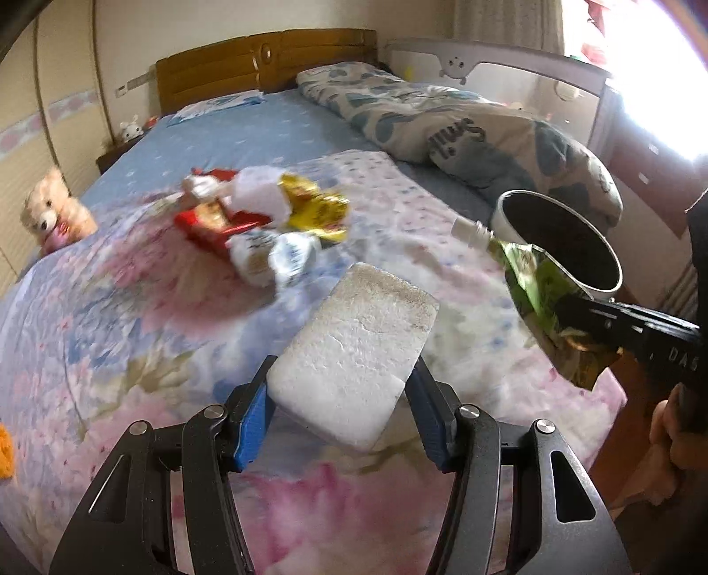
Prompt: i need the depth for the big bed at [275, 128]
Answer in centimeters. Roughly is fine. Tell me briefly. It may not be in the frame, in which case answer 'absent'.
Response: About 88 centimetres from the camera.

Prompt: From this vantage point, how far off is the wooden headboard at [266, 62]? Answer in centimeters. Roughly is fine. Tell me briefly. It may not be in the frame, in which case answer 'absent'.
Response: 148 centimetres, roughly.

